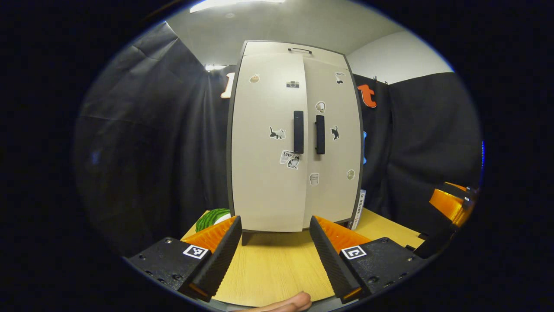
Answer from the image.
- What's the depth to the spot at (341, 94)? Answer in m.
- 0.377 m
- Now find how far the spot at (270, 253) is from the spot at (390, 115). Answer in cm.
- 131.6 cm
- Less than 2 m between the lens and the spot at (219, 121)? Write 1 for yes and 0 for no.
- 1
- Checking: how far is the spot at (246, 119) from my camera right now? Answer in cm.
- 34.0 cm
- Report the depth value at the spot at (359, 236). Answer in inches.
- 3.3 in
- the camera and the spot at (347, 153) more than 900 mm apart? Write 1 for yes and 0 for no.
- 0
